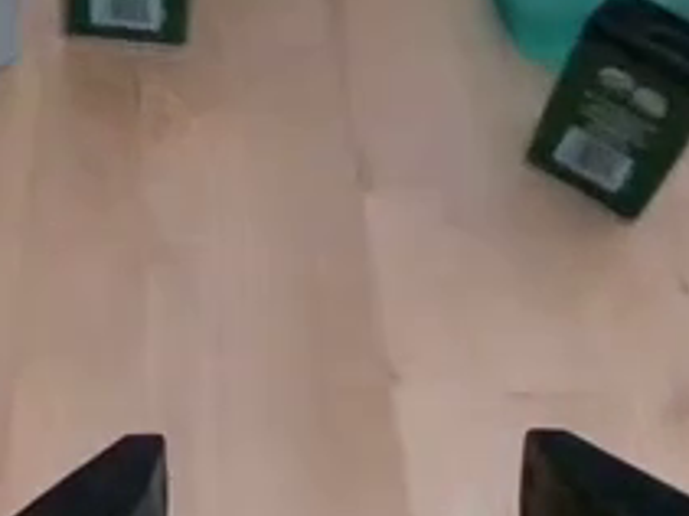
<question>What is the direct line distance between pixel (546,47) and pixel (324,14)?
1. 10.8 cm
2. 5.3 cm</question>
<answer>1. 10.8 cm</answer>
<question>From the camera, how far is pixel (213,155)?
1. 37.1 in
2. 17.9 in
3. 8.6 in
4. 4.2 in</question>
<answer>2. 17.9 in</answer>
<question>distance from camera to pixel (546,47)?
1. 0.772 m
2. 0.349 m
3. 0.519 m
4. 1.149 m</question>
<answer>3. 0.519 m</answer>
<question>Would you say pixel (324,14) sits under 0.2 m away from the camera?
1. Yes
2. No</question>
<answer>2. No</answer>
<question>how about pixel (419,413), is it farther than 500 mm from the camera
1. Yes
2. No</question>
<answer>2. No</answer>
